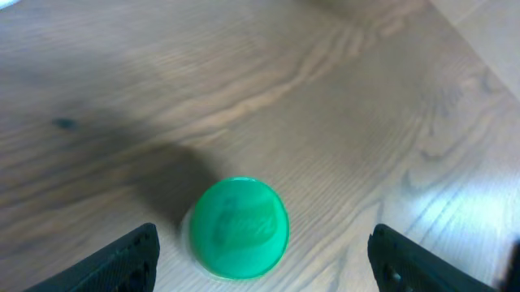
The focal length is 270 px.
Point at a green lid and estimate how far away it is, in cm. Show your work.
Position in the image: (239, 223)
Edge pixels: (189, 227), (288, 227)
Span in the image = 288 - 189 = 99 px
True span ≈ 6.5 cm
Depth = focal length · true span / span in the image = 270 · 6.5 / 99 = 17.7 cm
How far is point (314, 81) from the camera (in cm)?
36.7
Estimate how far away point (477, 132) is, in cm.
47.8
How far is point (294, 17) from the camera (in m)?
0.40
